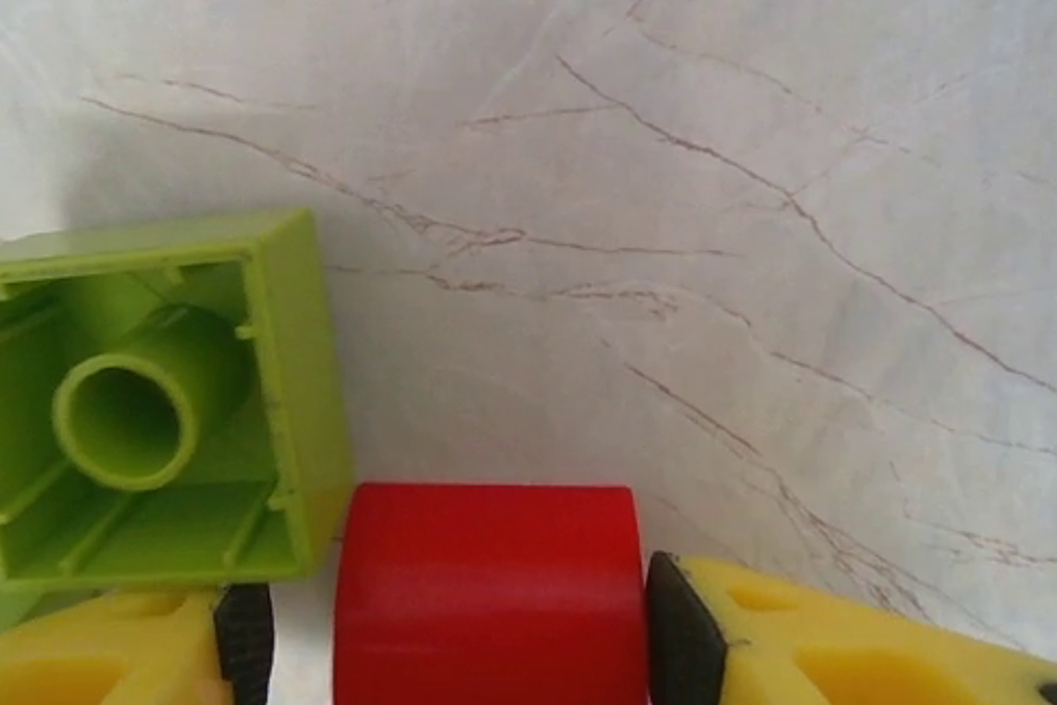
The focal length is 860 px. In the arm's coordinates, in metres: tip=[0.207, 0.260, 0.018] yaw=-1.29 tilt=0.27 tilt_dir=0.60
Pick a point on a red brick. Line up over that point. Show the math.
Red brick: pixel (492, 614)
Spot straight below the gripper: (455, 601)
Offset right in the picture ≈ 0.005 m
Offset up in the picture ≈ 0.005 m
Picture right, in the arm's axes = (cos(yaw), sin(yaw)) = (cos(-1.29), sin(-1.29)) = (0.277, -0.961)
Picture up, in the arm's axes = (-sin(yaw), cos(yaw)) = (0.961, 0.277)
Move = offset right × picture right + offset up × picture up = 0.005 × (0.277, -0.961) + 0.005 × (0.961, 0.277) = (0.006, -0.003) m
Target = tip + move = (0.207, 0.260) + (0.006, -0.003) = (0.213, 0.257) m
Distance to move = √(0.006² + (-0.003)²) = 0.007 m
Already lined up (within 0.02 m)? 0.007 < 0.02, so yes
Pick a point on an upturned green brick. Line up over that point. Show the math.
Upturned green brick: pixel (135, 394)
Spot straight below the gripper: (455, 601)
Offset right in the picture ≈ -0.030 m
Offset up in the picture ≈ 0.025 m
Picture right, in the arm's axes = (cos(yaw), sin(yaw)) = (cos(-1.29), sin(-1.29)) = (0.277, -0.961)
Picture up, in the arm's axes = (-sin(yaw), cos(yaw)) = (0.961, 0.277)
Move = offset right × picture right + offset up × picture up = -0.030 × (0.277, -0.961) + 0.025 × (0.961, 0.277) = (0.016, 0.036) m
Target = tip + move = (0.207, 0.260) + (0.016, 0.036) = (0.223, 0.296) m
Distance to move = √(0.016² + 0.036²) = 0.039 m
Already lined up (within 0.02 m)? 0.039 ≥ 0.02, so no
